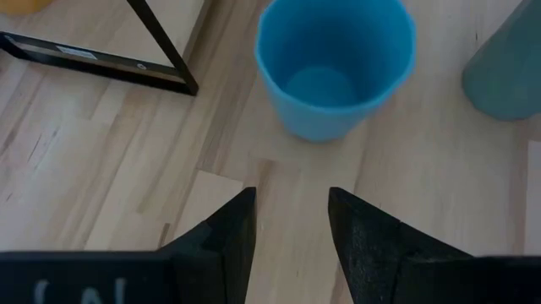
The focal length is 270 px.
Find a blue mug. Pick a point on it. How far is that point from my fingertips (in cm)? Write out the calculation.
Where the fingertips would meet: pixel (297, 202), depth ≈ 11.0 cm
Blue mug: pixel (335, 45), depth ≈ 21.4 cm
Forward = object depth − fingertip depth = 21.4 − 11.0 = 10.4 cm
Right of the fingertips ≈ 3.9 cm
Down from the fingertips ≈ -10.5 cm
Distance = √(forward² + right² + down²) = √(10.4² + 3.9² + (-10.5)²) = 15.3 cm
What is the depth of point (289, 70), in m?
0.234
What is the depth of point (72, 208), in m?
0.241
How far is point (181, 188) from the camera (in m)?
0.242
